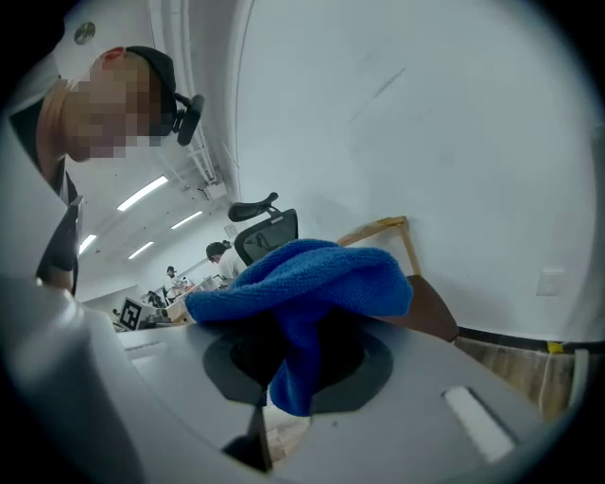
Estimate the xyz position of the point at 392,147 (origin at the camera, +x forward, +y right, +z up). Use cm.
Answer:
(38.0, 29.7, 29.9)

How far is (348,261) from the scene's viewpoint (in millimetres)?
73

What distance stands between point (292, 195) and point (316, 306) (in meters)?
1.142

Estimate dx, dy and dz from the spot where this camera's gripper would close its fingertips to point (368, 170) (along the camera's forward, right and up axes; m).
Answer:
(0.400, 0.265, 0.321)

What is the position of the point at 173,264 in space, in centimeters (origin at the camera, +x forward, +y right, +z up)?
(414.8, -476.3, -96.1)

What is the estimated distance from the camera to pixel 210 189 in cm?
335.6

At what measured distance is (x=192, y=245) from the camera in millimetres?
4562

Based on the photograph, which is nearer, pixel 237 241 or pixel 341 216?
pixel 237 241

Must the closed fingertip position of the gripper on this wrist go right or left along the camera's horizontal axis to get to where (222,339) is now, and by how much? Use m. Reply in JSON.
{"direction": "left", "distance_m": 0.030}

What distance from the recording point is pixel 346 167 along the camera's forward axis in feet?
1.921

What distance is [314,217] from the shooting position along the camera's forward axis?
3.449 feet

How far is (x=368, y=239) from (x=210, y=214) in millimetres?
5965

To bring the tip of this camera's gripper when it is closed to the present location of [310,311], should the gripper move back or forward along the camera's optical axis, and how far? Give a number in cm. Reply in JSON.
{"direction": "back", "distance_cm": 2.9}

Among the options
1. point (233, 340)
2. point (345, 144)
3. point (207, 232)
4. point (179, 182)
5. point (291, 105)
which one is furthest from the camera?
point (207, 232)

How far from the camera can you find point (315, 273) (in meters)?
0.070

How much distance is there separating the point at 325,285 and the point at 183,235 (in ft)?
20.377

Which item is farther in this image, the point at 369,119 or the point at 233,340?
the point at 369,119

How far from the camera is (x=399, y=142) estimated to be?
1.154 ft

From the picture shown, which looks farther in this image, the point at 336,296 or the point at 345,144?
the point at 345,144

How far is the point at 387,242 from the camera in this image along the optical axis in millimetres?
602

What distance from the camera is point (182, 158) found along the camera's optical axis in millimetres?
2458

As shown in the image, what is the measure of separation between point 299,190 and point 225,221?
17.410ft

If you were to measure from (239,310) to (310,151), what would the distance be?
32.47 inches

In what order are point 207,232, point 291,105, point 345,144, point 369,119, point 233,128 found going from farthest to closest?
point 207,232, point 233,128, point 291,105, point 345,144, point 369,119

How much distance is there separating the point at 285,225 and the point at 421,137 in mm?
825

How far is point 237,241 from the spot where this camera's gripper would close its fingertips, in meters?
0.652

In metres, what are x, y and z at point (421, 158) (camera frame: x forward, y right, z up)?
(0.325, 0.357, 0.242)
